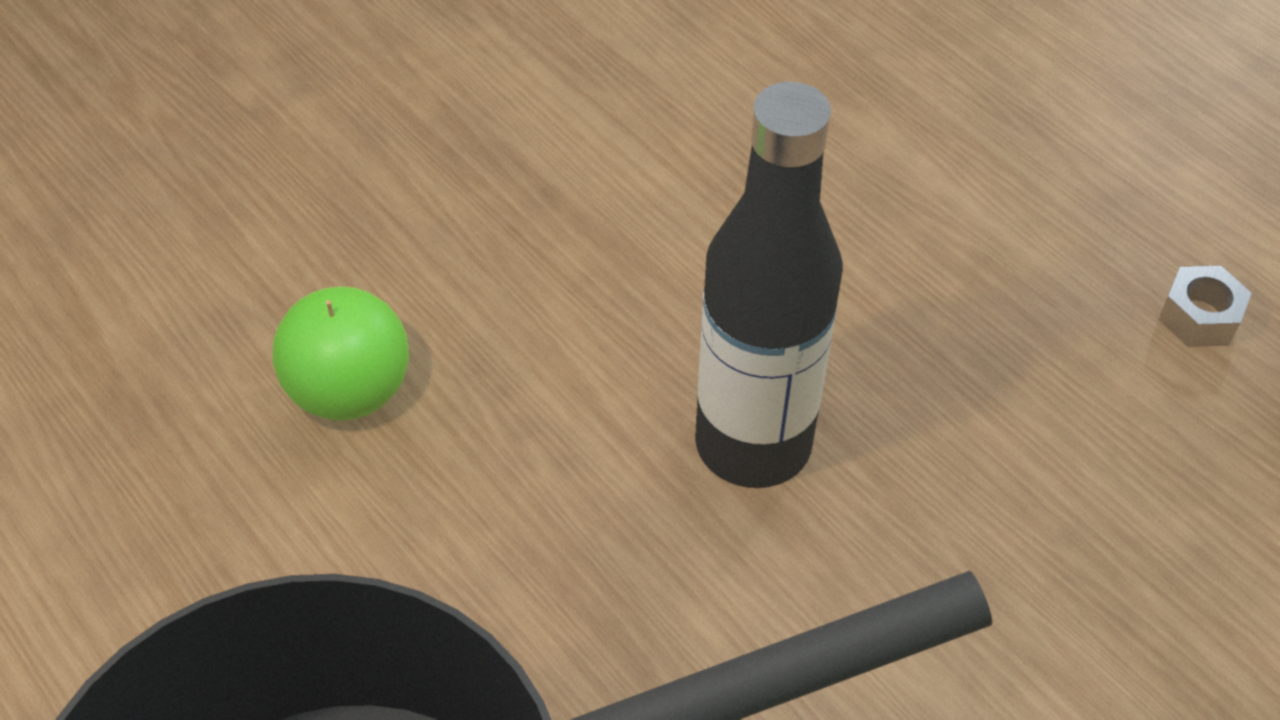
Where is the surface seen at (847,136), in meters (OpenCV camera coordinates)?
(0.122, -0.132, 0.923)

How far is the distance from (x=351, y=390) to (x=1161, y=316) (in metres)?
0.428

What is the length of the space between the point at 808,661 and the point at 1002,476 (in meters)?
0.242

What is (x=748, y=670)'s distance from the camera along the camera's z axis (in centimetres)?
57.9

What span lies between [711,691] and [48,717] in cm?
32.0

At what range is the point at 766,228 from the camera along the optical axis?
64.5 cm

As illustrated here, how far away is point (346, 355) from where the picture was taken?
0.755 m

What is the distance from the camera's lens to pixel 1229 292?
83.1 centimetres

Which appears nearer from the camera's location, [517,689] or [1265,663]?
[517,689]

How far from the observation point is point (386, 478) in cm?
78.0

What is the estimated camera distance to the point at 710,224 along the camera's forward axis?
2.891 feet

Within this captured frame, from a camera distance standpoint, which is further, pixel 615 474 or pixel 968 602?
pixel 615 474

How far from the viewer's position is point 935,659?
72.3 cm

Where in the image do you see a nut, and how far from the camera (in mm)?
(1212, 293), 842 mm

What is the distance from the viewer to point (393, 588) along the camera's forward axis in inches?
24.17

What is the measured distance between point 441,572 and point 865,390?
23.8 cm

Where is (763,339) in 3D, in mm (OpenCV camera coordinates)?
(54, -9, 680)

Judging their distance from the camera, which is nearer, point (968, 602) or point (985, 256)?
point (968, 602)
